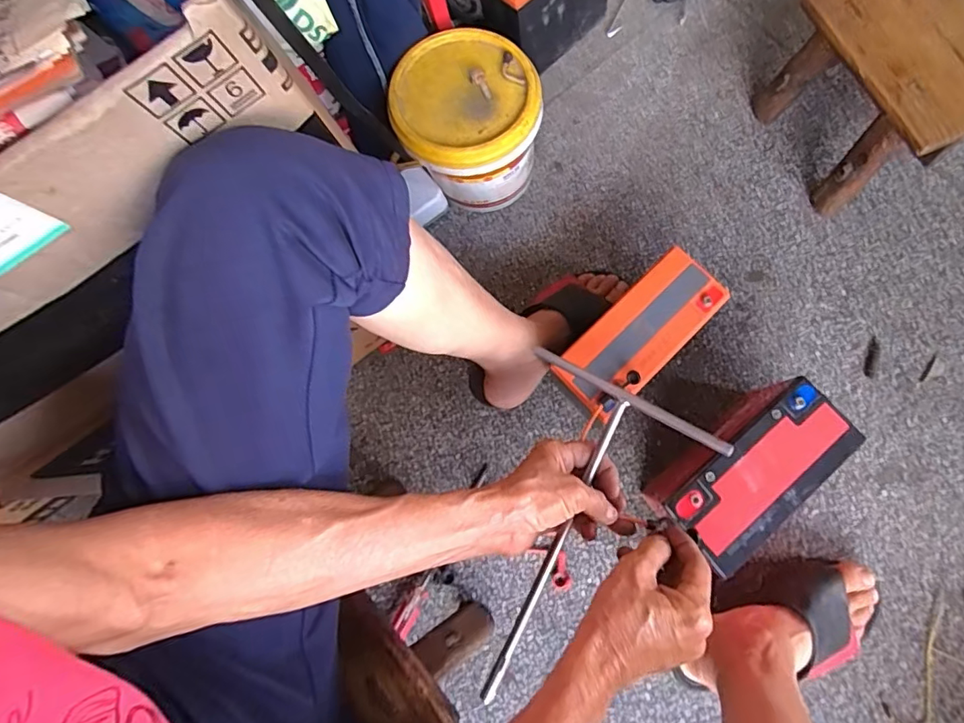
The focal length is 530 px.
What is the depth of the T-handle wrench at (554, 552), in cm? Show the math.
Edges: (545, 349), (487, 706)
Real size across the line of sight ≈ 31.1 cm
Size in pixels = √((545 − 487)² + (706 − 349)²) = 362 px
Distance from the camera = focal length × real size ÷ size in pixels = 530 × 31.1 ÷ 362 = 45.5 cm
